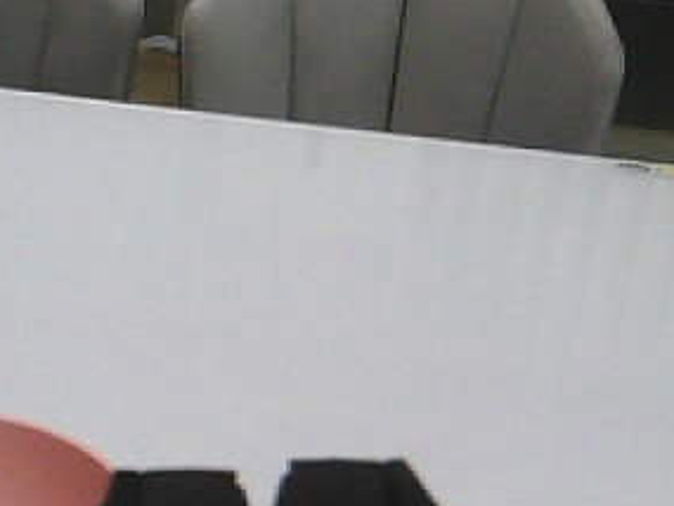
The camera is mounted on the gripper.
Input: The spot at 57,124 and the spot at 306,24: which is further from the camera?
Output: the spot at 306,24
Input: distance camera the spot at 117,57
Output: 125.8 cm
Input: How do the spot at 604,239 and the spot at 195,86 compare, which is closer to the camera?
Output: the spot at 604,239
Input: Which is closest to the camera between the spot at 608,266 and the spot at 1,95?
Output: the spot at 608,266
